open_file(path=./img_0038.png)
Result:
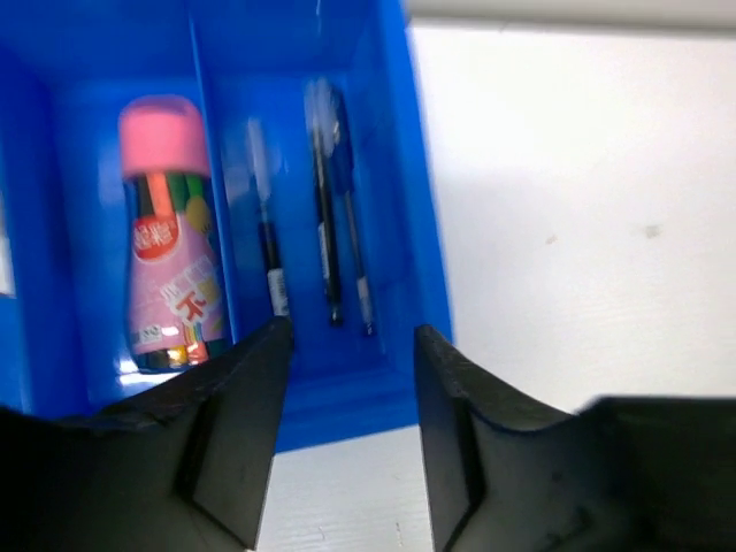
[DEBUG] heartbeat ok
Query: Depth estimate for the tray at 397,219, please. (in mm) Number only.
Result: 211
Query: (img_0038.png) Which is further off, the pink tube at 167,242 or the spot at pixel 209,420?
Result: pink tube at 167,242
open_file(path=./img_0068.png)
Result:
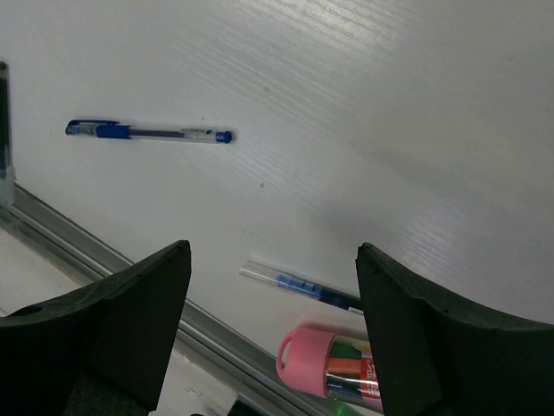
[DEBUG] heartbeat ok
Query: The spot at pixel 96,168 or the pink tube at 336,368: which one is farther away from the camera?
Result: spot at pixel 96,168
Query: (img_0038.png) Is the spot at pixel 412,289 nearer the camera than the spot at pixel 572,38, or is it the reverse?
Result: spot at pixel 412,289
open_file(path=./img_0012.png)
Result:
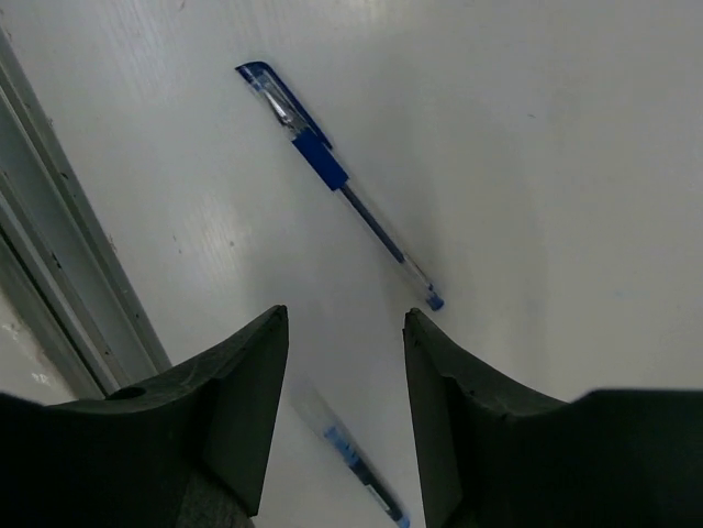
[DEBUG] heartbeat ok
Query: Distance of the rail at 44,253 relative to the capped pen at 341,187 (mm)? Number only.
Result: 158
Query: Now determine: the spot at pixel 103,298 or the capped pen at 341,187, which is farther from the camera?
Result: spot at pixel 103,298
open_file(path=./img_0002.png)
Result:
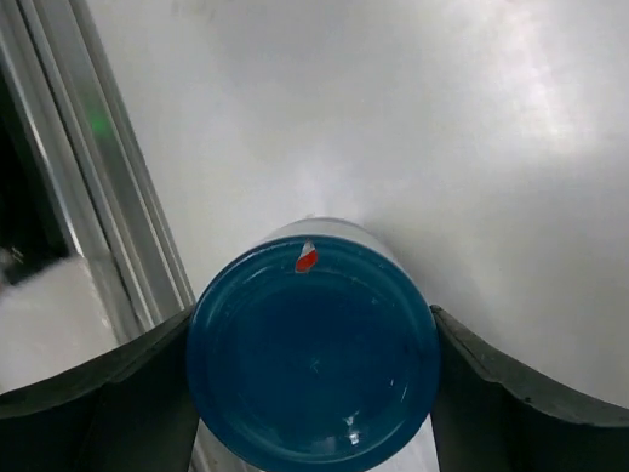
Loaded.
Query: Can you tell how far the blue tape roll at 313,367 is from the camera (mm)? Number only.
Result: 118
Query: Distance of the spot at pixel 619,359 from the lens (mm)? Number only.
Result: 172
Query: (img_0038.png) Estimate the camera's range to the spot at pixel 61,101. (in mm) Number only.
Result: 234
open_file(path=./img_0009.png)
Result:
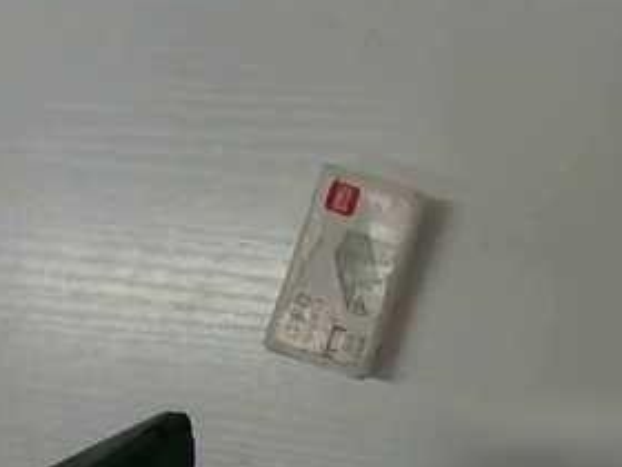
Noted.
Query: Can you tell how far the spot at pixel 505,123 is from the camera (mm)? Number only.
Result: 249
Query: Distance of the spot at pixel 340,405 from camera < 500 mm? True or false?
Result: True.
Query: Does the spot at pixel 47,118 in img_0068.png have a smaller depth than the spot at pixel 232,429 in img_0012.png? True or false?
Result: False.
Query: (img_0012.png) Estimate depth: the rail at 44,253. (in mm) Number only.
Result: 219
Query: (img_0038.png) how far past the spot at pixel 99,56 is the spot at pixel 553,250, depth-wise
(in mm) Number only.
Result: 82
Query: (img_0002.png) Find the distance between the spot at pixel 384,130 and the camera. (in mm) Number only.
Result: 205
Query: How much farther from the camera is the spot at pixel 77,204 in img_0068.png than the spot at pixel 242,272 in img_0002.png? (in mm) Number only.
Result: 207
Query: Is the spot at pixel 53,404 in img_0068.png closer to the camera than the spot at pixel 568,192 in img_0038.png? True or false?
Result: True.
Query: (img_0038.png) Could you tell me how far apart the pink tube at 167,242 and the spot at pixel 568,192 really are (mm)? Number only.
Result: 251
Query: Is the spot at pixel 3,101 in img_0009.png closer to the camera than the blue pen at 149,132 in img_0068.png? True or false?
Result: False.
